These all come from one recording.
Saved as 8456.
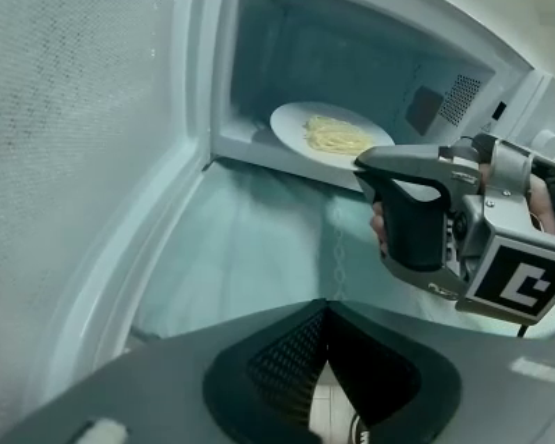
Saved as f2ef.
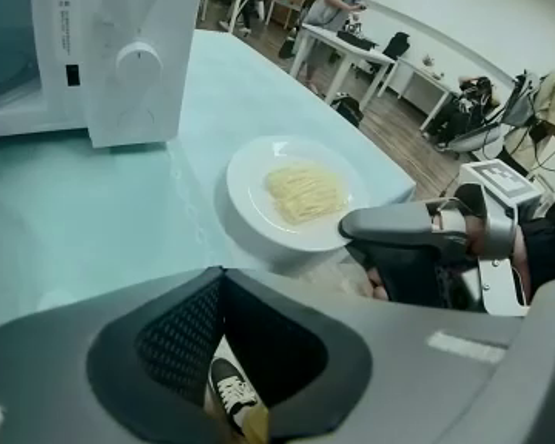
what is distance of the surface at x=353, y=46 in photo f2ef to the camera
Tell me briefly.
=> It's roughly 155.9 centimeters from the lens.
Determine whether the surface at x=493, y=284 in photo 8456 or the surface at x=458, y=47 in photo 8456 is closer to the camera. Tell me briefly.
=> The closer one is the surface at x=493, y=284 in photo 8456.
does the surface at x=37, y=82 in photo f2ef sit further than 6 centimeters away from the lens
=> yes
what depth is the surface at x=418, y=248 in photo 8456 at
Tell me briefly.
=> I'd estimate 13.3 centimeters.
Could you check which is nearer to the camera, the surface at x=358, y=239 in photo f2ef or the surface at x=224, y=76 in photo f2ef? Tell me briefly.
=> The surface at x=358, y=239 in photo f2ef is closer to the camera.
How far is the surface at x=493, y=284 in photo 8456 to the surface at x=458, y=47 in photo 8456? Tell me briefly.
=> approx 21.8 centimeters
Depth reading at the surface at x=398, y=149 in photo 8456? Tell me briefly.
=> About 15.5 centimeters.
